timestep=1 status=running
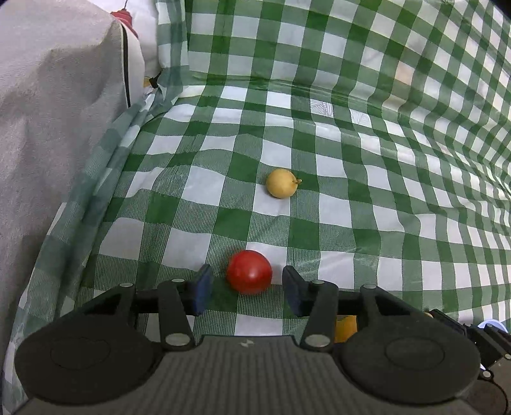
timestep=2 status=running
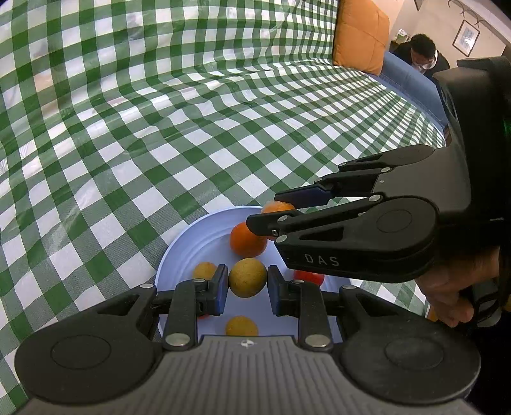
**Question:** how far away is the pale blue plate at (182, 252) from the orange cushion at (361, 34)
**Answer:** 1143mm

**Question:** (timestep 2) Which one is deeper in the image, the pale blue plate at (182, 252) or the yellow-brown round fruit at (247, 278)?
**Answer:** the pale blue plate

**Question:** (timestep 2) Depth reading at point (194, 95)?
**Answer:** 386mm

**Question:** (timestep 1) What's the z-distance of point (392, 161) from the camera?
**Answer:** 256mm

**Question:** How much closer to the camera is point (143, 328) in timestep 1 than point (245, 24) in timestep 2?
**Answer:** 318mm

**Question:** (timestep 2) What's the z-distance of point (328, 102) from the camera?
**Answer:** 531mm

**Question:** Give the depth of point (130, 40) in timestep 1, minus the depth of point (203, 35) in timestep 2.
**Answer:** -236mm

